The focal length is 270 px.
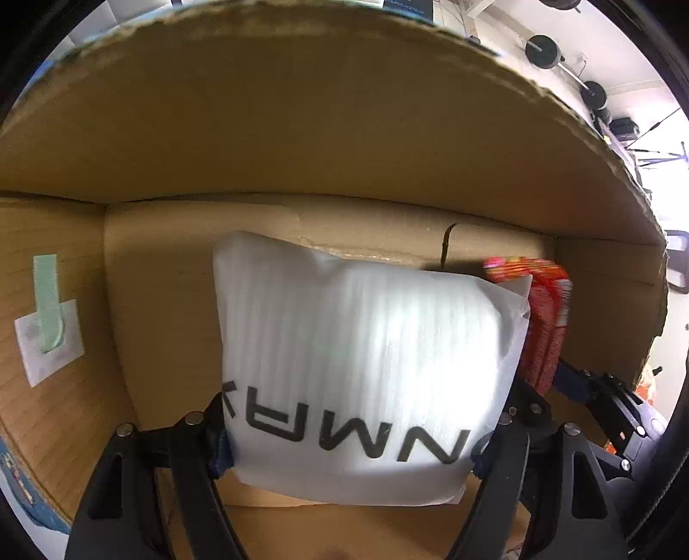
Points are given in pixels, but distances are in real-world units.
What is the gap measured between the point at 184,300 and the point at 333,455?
0.358 ft

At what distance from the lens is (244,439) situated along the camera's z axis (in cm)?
6.3

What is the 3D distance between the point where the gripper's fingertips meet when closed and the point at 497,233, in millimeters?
122

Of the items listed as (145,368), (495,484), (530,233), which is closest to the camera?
(495,484)

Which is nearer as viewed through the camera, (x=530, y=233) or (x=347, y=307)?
(x=347, y=307)

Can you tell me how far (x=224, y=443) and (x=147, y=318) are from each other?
0.09m

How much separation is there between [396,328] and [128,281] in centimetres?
14.2

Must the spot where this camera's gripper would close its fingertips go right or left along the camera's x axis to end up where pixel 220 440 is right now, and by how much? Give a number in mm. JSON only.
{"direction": "left", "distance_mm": 39}

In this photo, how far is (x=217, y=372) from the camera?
133 mm

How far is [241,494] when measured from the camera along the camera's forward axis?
0.501 ft

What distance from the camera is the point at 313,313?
2.37 inches

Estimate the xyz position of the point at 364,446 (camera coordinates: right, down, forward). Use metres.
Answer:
(0.005, 0.039, 0.058)

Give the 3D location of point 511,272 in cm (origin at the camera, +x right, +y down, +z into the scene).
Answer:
(9.3, -1.0, 12.8)

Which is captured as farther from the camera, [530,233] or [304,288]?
[530,233]

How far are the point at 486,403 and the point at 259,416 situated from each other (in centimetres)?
6.2

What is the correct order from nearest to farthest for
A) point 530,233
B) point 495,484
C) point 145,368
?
point 495,484 < point 145,368 < point 530,233

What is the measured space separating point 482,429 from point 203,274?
136mm

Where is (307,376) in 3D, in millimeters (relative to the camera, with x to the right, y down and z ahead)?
(-9, 20, 59)

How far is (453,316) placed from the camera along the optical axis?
0.06 metres

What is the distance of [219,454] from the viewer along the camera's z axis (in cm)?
6.3

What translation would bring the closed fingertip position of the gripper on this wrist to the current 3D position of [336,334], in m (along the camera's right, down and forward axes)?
(-0.002, -0.025, -0.071)

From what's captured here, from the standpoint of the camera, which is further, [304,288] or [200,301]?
[200,301]

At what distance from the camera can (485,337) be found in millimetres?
62

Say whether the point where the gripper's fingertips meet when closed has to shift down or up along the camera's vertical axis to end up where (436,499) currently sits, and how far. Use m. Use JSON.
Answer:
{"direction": "down", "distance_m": 0.034}

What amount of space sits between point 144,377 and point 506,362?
0.18 m

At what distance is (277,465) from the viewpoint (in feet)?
0.20

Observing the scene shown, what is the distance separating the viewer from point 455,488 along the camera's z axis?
0.06 metres
